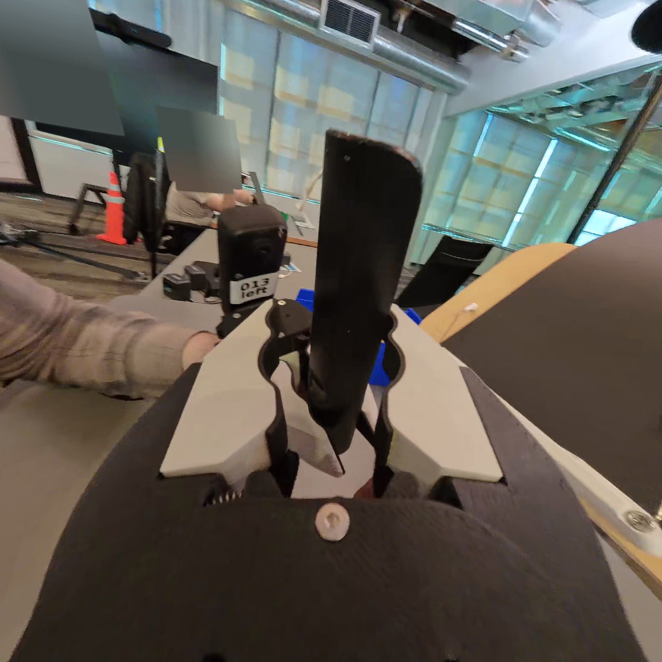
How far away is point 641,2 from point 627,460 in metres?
3.841

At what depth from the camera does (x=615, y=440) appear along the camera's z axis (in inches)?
8.38

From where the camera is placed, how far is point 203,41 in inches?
138.95

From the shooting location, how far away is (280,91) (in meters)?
4.057

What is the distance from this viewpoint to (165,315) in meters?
0.621

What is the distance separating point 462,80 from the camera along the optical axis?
380.1 centimetres

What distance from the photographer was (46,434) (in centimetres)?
31.9

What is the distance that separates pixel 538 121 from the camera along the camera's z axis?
4319mm

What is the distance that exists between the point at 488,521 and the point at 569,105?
5.690 m

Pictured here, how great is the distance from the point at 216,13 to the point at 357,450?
17.886 feet

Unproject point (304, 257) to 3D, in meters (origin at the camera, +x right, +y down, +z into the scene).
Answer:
(-0.148, -0.419, 1.574)

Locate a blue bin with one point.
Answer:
[379,365]

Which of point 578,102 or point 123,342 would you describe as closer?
point 123,342

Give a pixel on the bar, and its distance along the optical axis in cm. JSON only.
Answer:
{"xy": [361, 272], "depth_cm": 9.9}

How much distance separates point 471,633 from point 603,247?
17.62 inches

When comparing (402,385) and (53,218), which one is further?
(53,218)

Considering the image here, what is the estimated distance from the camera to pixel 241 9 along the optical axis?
11.570 ft

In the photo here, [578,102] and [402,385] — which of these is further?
[578,102]

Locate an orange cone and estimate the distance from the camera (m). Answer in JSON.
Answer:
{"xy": [113, 211], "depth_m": 2.979}

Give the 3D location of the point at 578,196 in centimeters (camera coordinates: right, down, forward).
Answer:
(440.3, -240.2, 494.3)
